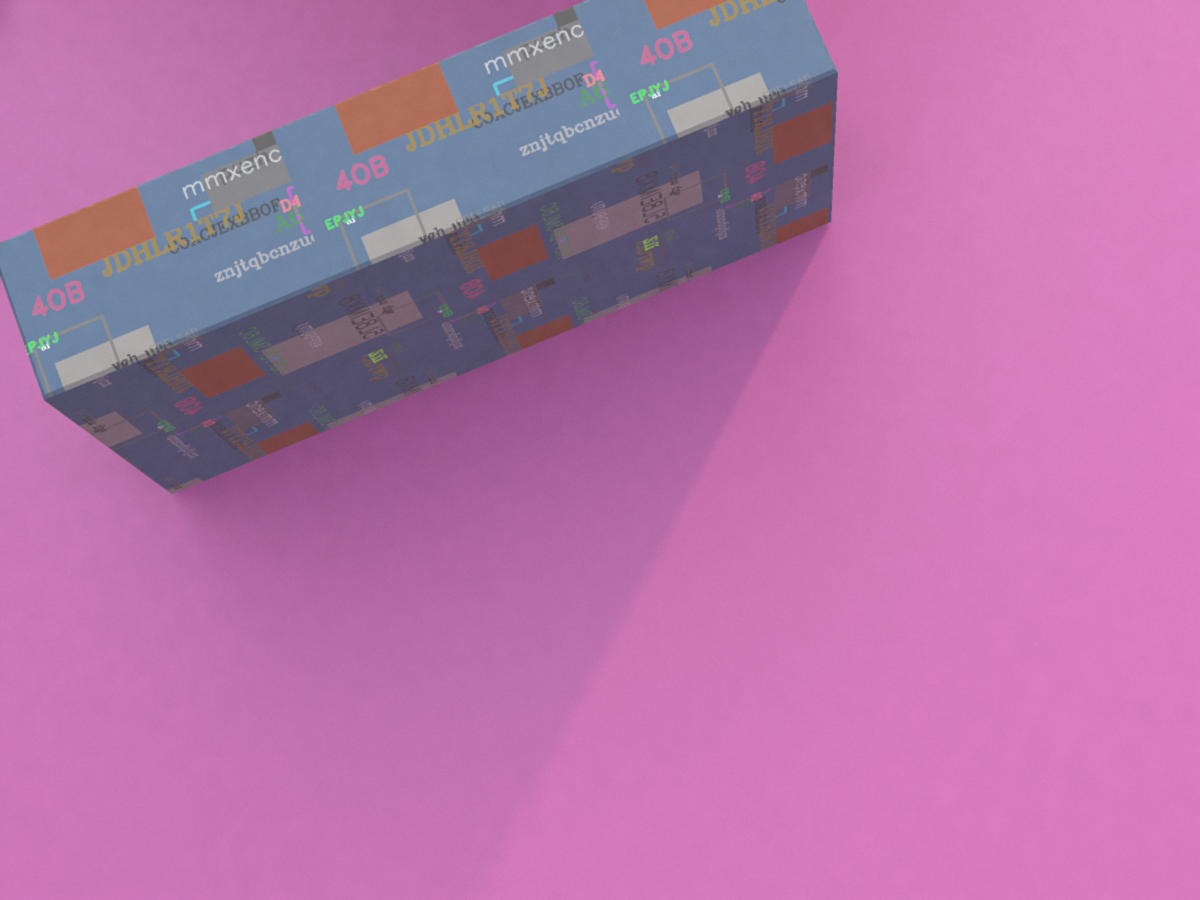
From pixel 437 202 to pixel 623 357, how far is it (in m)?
0.103

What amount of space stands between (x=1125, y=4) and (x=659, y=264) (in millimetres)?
140

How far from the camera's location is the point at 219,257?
460 millimetres

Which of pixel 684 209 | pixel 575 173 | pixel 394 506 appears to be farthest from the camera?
pixel 394 506

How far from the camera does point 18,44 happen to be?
0.583 m

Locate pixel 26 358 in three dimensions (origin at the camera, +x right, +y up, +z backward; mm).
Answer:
(-146, 23, -564)

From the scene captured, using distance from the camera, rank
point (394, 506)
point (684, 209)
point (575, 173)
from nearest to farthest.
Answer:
point (575, 173) < point (684, 209) < point (394, 506)

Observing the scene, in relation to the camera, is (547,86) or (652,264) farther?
(652,264)

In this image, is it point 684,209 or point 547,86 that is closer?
point 547,86

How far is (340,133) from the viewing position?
0.464 meters

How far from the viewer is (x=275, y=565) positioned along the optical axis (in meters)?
0.546

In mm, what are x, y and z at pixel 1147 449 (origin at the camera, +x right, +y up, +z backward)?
(132, 0, -533)

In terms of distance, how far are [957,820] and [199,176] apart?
22.8cm

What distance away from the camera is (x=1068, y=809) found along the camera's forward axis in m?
0.516

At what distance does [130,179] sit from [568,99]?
160mm

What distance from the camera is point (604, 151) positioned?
458mm

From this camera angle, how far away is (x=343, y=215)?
0.460 metres

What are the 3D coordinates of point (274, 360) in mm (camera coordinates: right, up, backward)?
(-72, 20, -489)

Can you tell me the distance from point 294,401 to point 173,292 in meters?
0.067

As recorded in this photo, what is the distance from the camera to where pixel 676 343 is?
54.9 centimetres

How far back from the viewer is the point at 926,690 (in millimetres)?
525

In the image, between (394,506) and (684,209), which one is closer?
(684,209)
